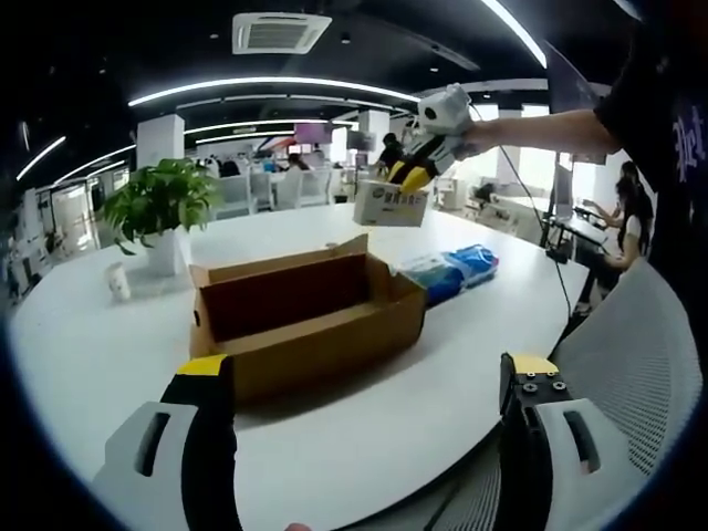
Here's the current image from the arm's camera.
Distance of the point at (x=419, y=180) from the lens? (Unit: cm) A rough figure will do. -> I'd estimate 32 cm.
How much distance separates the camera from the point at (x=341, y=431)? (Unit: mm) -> Looks like 195 mm.
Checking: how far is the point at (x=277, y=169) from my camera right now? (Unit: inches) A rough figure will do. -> Looks like 196 in.
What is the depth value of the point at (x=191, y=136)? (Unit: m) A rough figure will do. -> Close to 4.61 m.
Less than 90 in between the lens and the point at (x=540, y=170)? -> no
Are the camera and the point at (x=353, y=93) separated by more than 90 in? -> yes
